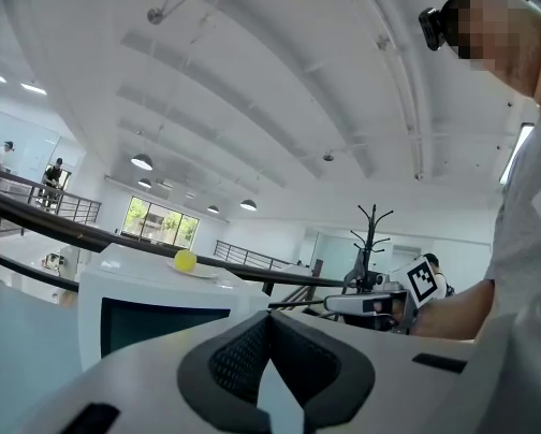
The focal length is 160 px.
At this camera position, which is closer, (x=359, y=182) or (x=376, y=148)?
(x=376, y=148)

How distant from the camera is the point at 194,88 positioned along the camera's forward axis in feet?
8.665

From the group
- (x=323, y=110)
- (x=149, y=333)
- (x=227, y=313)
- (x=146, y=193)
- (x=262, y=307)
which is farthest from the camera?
(x=146, y=193)

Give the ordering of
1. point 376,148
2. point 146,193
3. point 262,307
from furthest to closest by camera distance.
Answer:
point 146,193, point 376,148, point 262,307

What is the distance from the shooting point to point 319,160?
4.073 m

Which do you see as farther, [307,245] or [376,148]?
[307,245]

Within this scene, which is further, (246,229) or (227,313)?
(246,229)

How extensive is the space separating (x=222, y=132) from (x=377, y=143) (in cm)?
362.1

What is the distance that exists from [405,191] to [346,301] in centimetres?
440.7

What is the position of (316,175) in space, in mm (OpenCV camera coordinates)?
(1328, -1220, 4634)

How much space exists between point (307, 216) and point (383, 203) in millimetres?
2206

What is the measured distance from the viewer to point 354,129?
271.6 centimetres

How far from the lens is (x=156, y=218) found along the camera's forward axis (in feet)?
18.770

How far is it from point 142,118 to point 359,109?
16.799 ft

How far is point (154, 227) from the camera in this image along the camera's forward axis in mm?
5692

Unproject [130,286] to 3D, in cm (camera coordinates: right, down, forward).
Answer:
(-25.4, 12.0, 22.1)

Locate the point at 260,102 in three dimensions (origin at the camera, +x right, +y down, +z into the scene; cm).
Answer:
(-18.8, -223.3, 284.8)

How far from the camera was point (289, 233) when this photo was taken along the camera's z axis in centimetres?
521.3

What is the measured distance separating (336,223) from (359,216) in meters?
0.641

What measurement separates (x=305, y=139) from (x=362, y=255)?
10.325 ft

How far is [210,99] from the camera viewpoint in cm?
290.4

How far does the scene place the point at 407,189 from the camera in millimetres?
3224

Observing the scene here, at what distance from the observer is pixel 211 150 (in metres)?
4.676
